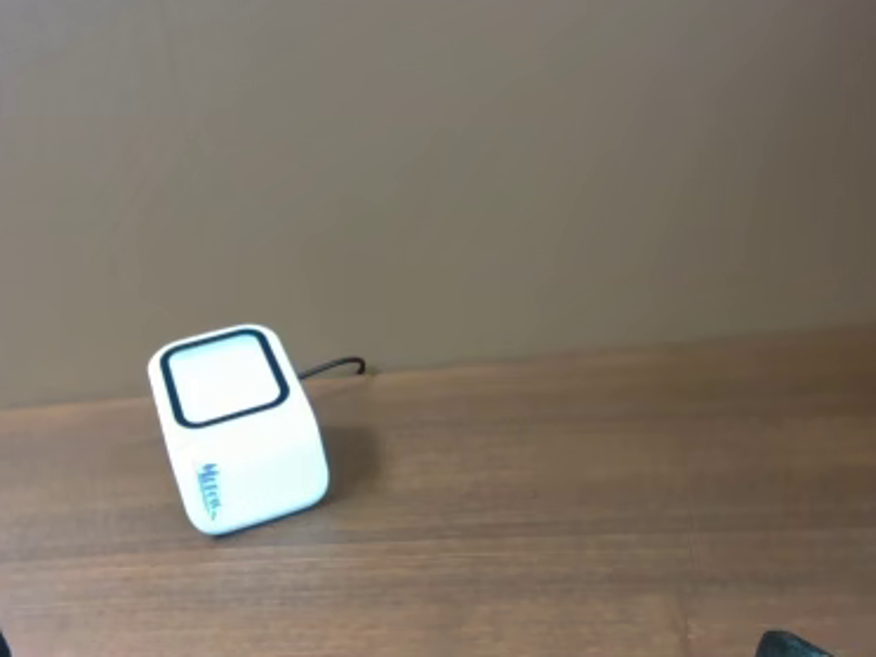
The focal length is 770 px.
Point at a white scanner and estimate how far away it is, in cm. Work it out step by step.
Location: (241, 436)
Endpoints: (166, 447), (308, 406)
Size in the image = √((308 - 166)² + (447 - 406)²) = 148 px
True size ≈ 8.9 cm
Depth = focal length · true size / size in the image = 770 · 8.9 / 148 = 46.3 cm
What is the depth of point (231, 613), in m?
0.40
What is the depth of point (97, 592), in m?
0.43
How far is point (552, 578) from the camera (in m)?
0.38
